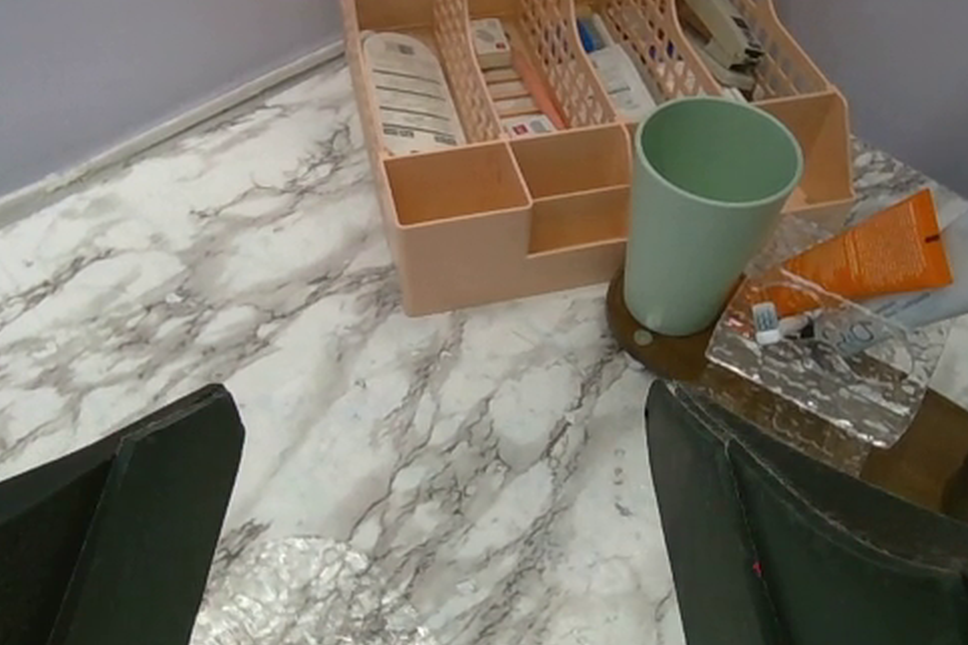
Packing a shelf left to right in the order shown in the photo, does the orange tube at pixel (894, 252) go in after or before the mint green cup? after
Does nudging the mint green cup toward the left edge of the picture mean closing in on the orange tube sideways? no
